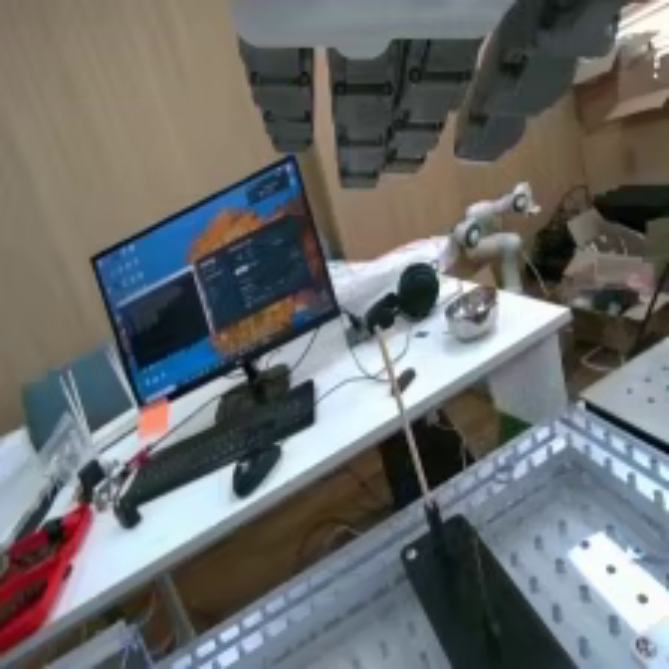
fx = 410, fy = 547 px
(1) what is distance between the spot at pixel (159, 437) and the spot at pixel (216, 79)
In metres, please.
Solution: 2.04 m
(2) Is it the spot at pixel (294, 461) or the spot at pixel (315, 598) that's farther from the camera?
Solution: the spot at pixel (294, 461)
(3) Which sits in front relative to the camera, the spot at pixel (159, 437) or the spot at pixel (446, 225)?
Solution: the spot at pixel (159, 437)
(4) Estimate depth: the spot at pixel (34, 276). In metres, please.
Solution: 2.48 m
